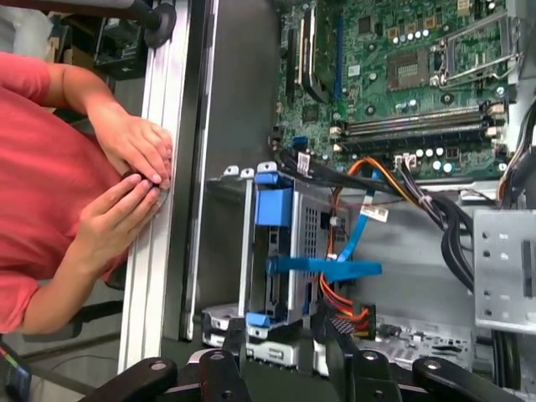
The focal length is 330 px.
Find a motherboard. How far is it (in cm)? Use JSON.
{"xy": [397, 83], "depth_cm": 35.4}
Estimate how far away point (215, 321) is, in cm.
26.4
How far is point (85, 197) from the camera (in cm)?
70.9
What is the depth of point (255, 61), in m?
0.38
